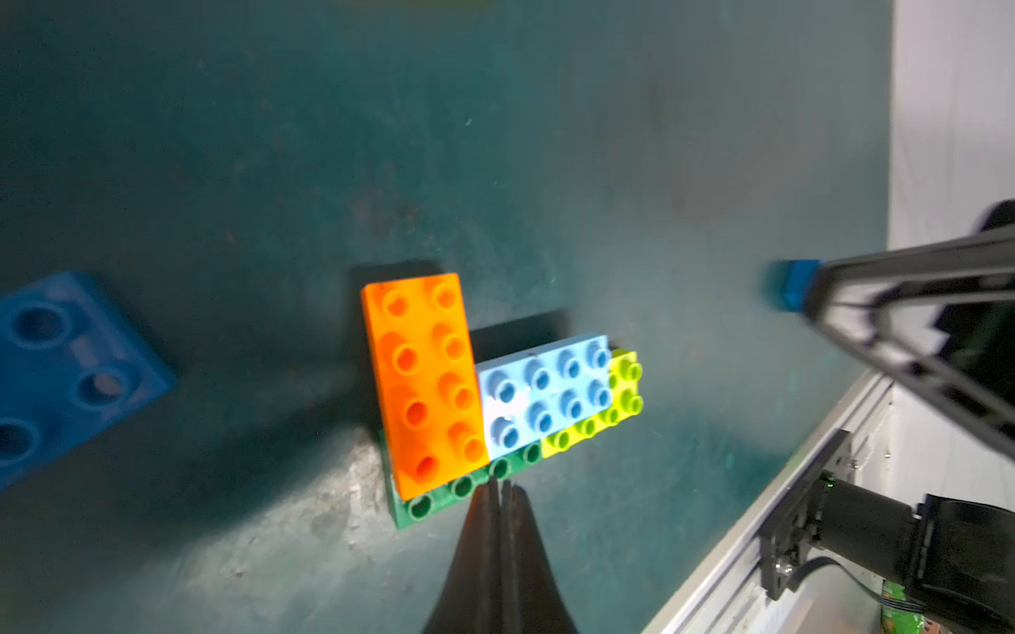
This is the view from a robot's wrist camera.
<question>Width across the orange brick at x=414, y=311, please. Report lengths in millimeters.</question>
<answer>29 mm</answer>
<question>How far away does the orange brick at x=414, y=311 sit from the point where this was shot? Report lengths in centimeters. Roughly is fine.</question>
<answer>10 cm</answer>
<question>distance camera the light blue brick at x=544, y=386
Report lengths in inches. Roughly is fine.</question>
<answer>5 in</answer>
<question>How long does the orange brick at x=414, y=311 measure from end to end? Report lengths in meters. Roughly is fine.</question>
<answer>0.06 m</answer>
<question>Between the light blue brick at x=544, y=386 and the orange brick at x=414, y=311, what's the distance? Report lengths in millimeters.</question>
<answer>56 mm</answer>
